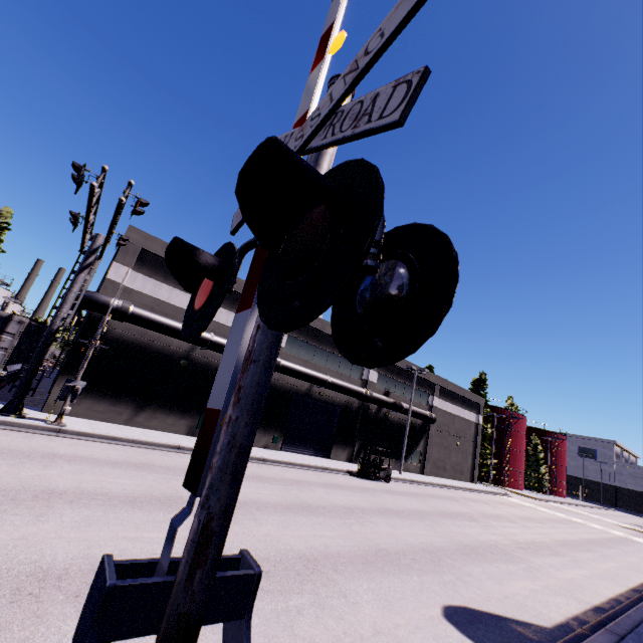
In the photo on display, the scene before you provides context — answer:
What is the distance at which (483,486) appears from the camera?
130 ft

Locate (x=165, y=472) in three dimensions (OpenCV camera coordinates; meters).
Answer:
(-5.69, 5.51, 11.72)

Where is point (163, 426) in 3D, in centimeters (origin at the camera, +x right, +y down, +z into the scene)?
(-952, 632, 1934)

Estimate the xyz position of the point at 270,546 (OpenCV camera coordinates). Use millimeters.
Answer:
(-1216, 5383, 7707)

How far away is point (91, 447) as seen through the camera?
12.7m

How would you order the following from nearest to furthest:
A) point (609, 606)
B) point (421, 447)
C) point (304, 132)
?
1. point (304, 132)
2. point (609, 606)
3. point (421, 447)

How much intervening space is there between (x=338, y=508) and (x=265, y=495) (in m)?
2.98

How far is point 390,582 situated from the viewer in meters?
7.38

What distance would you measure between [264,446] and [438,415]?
892 inches

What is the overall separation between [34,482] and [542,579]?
49.2 ft

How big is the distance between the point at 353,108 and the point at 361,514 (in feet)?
46.2

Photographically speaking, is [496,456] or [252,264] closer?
[252,264]

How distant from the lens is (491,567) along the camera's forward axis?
33.7 ft

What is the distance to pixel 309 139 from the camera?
2076 millimetres

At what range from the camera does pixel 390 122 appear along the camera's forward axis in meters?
1.41

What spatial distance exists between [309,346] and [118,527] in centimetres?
2050

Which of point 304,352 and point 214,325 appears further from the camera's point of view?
point 304,352

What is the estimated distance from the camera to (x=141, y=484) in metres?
9.76

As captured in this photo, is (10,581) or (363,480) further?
(363,480)

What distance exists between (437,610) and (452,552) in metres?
5.01

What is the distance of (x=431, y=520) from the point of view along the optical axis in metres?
14.7

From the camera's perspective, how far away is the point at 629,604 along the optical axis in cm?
978

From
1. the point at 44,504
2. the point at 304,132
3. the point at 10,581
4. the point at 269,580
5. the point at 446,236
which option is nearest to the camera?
the point at 446,236
